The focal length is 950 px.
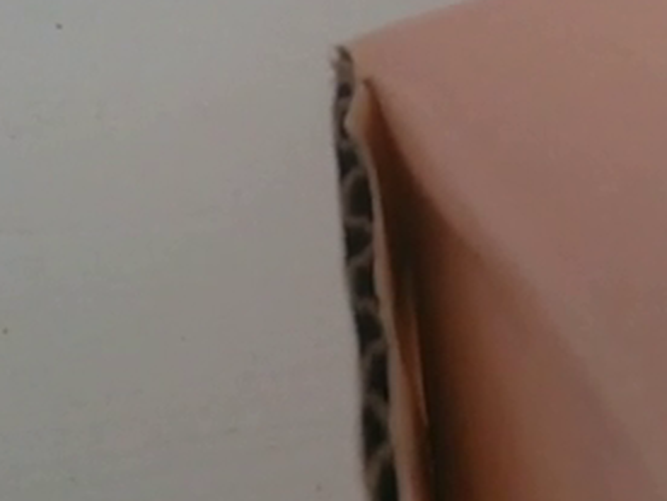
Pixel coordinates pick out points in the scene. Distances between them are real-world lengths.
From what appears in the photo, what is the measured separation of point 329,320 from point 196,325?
27 mm

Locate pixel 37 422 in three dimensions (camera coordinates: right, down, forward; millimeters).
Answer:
(-56, 32, 187)

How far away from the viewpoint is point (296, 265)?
0.203 m

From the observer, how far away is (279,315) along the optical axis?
0.199 m

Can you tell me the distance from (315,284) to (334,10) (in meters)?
0.067

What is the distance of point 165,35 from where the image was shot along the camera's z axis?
21.6 centimetres

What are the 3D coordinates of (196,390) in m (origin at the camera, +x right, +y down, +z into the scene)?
(-0.026, 0.028, 0.192)

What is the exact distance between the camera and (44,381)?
7.47 inches

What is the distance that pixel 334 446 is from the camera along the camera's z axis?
0.191 m

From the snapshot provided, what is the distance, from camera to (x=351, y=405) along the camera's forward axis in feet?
0.638

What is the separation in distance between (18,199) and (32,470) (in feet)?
0.179

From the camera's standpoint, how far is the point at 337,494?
18.8cm

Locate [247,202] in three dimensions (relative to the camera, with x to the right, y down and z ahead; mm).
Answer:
(-18, -10, 206)

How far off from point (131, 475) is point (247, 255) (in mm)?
49

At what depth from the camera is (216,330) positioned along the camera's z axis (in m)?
0.196

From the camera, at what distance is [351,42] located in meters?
0.216
